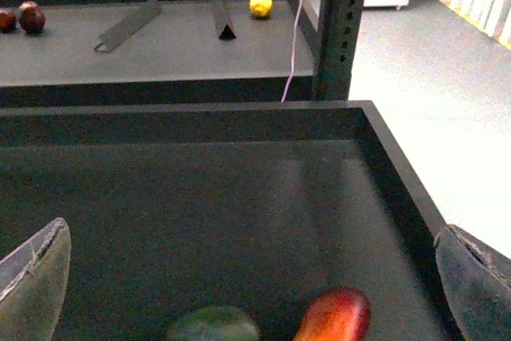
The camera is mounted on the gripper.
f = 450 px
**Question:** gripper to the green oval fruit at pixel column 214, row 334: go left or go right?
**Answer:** Left!

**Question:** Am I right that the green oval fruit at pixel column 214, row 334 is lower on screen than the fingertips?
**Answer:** Yes.

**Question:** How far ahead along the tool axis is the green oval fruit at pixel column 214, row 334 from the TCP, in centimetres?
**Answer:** Roughly 22.4 cm.

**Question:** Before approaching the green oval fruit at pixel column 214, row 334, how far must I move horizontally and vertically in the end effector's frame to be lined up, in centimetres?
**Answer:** Left: 1.1 cm / down: 34.2 cm.

